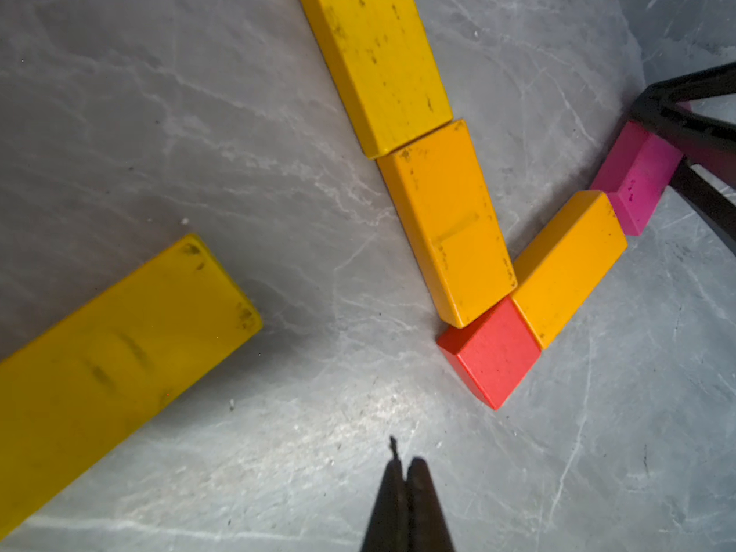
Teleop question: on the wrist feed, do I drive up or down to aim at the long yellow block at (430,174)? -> up
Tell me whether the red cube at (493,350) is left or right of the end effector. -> right
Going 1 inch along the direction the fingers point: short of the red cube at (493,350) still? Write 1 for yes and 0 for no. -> 1
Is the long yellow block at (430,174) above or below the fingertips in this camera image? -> above
